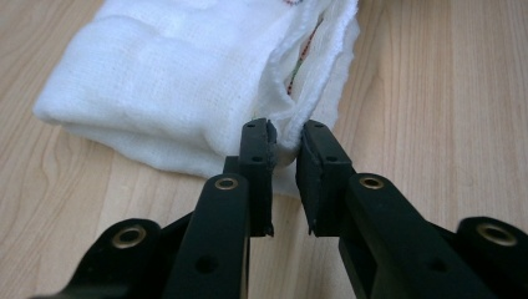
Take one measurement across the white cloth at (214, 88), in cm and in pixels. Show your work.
Actual span ≈ 13.6 cm
Endpoints: (45, 88), (341, 88)
Span in pixels = 341 - 45 = 296 px
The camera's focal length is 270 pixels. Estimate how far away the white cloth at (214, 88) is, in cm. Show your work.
Depth = focal length · actual span / span in pixels = 270 · 13.6 / 296 = 12.4 cm
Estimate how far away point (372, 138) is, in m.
0.135
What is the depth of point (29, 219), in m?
0.129
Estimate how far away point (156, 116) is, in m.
0.119
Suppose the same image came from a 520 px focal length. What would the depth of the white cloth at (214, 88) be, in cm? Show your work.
Depth = focal length · actual span / span in pixels = 520 · 13.6 / 296 = 23.9 cm
